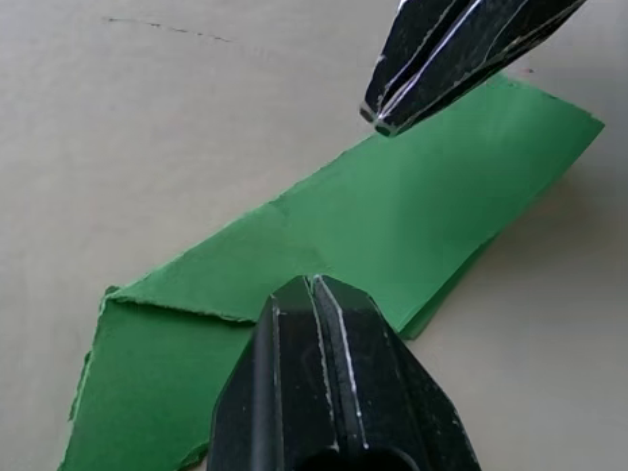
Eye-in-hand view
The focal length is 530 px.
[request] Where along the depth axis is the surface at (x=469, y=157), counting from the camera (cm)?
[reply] It's roughly 13.5 cm from the lens.
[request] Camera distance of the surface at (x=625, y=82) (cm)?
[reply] Depth: 16.9 cm.
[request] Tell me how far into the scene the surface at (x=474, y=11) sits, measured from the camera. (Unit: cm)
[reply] 9.4 cm.
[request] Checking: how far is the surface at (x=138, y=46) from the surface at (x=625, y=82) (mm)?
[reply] Approximately 142 mm.
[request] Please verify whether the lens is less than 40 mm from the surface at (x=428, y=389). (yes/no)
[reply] no
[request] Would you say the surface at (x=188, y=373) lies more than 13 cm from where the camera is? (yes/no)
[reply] no
